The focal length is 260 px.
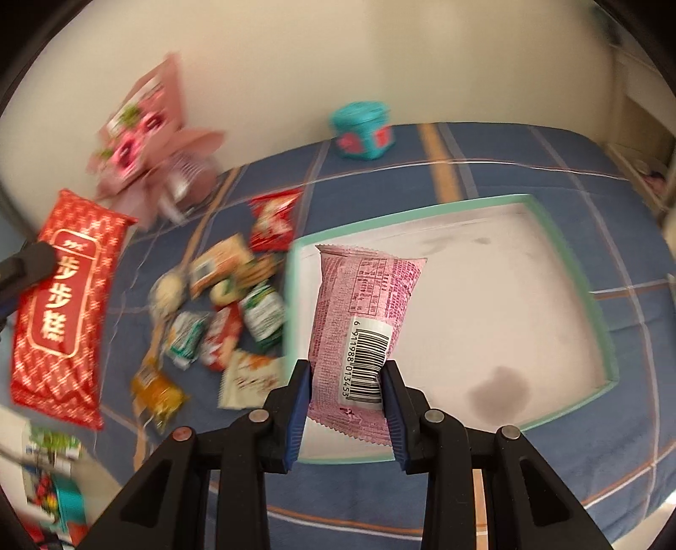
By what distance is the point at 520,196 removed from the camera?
232 millimetres

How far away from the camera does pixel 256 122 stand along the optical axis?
43.5 cm

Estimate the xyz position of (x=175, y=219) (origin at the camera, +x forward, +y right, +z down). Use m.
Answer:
(0.410, -0.318, -0.149)

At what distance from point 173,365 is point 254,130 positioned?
1.567 ft

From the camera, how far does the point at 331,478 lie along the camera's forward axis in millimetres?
179

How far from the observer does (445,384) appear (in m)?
0.195

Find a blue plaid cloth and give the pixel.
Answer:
(486, 161)

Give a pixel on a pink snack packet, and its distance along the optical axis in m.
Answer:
(363, 313), 0.109 m

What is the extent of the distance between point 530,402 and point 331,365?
7.12 inches

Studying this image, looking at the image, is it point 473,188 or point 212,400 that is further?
point 473,188

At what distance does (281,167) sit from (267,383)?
407 mm

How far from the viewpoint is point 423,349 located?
0.706 ft

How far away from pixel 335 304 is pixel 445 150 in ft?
1.218

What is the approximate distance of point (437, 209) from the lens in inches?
10.11

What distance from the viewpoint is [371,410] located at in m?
0.101

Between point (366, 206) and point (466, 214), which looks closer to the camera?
point (466, 214)

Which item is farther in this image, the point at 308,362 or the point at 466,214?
the point at 466,214

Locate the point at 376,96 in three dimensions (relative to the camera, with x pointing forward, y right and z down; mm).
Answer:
(378, 65, -374)

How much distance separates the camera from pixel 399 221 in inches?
10.63
